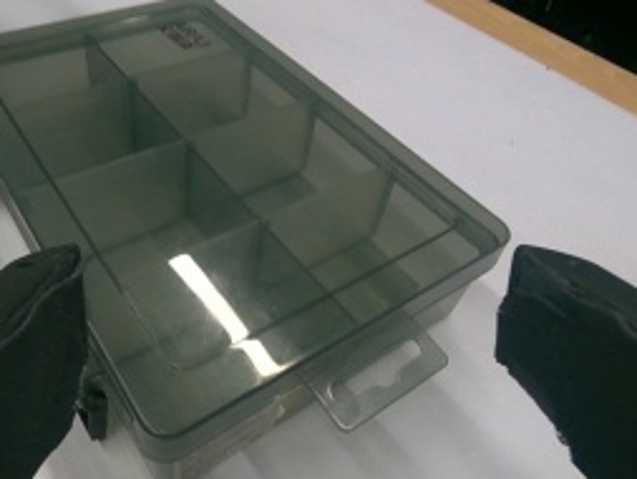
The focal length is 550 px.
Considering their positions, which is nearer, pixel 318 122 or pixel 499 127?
pixel 318 122

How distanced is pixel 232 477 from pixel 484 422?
3.42 inches

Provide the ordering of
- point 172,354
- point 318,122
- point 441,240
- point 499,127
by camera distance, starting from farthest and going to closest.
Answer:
point 499,127 > point 318,122 > point 441,240 > point 172,354

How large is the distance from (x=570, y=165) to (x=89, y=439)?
266mm

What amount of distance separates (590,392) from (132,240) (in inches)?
6.72

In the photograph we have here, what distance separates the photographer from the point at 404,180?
207mm

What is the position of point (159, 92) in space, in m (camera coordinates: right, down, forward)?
(-0.070, -0.065, 0.234)

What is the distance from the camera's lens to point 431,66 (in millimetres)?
354

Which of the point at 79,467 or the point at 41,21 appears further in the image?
the point at 41,21

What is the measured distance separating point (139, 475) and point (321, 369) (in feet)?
0.207

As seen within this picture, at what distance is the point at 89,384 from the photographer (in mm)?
144

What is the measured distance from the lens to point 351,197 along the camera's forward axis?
0.196m

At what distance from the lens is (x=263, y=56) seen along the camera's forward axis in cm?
25.0

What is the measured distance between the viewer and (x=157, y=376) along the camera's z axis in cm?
13.0

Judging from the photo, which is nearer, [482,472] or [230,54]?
[482,472]

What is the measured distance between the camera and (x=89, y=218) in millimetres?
189

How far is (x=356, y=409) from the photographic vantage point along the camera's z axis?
14.9cm

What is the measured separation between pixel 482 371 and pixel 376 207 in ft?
0.231

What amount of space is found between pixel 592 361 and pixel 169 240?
166 millimetres

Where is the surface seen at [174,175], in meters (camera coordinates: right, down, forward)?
(-0.055, -0.025, 0.205)

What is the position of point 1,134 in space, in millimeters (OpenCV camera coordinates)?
(-111, -37, 179)

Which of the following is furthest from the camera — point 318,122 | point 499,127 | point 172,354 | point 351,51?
point 351,51

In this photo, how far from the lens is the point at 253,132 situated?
0.724 ft
